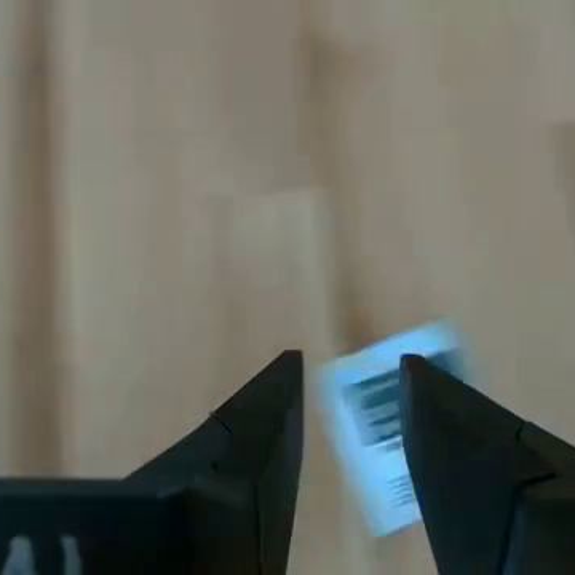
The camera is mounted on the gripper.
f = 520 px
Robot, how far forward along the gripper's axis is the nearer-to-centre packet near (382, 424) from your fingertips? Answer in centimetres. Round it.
4 centimetres.
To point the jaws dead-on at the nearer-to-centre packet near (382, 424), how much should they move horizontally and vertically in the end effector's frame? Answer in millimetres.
Right by 11 millimetres; down by 40 millimetres.
